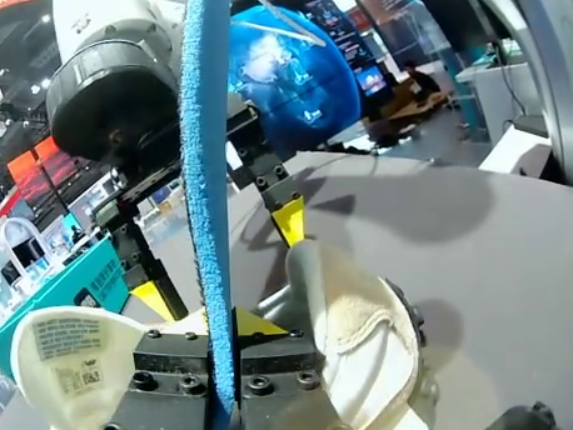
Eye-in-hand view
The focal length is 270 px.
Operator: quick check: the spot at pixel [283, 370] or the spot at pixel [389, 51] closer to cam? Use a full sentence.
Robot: In the depth comparison of the spot at pixel [283, 370] and the spot at pixel [389, 51], the closer one is the spot at pixel [283, 370].
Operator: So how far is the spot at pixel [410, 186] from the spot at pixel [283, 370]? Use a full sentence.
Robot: The distance from the spot at pixel [410, 186] to the spot at pixel [283, 370] is 316 millimeters.
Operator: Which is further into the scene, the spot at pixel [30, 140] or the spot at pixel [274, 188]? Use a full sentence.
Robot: Comparing the spot at pixel [274, 188] and the spot at pixel [30, 140], the more distant object is the spot at pixel [30, 140].
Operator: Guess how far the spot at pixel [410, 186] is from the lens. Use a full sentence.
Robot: From the look of it, the spot at pixel [410, 186] is 327 millimeters from the camera.
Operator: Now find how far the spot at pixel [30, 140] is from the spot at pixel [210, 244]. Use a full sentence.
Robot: The 3D distance between the spot at pixel [210, 244] and the spot at pixel [30, 140] comes to 7788 millimeters.
